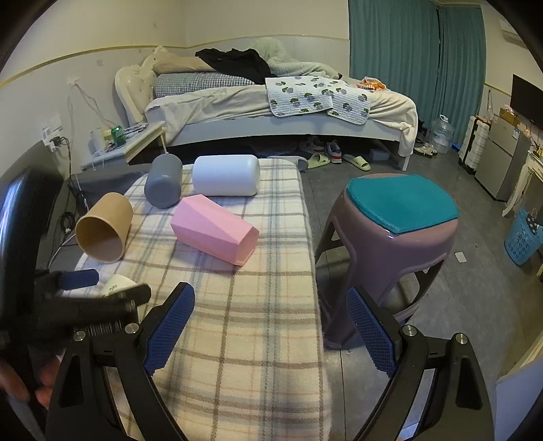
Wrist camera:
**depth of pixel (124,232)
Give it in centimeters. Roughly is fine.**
26

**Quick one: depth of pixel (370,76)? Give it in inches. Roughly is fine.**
82

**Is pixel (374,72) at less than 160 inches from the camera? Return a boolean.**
True

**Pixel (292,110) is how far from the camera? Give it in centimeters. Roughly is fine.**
116

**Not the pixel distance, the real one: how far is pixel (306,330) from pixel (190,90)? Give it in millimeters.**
1608

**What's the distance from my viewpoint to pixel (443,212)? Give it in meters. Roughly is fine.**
0.37

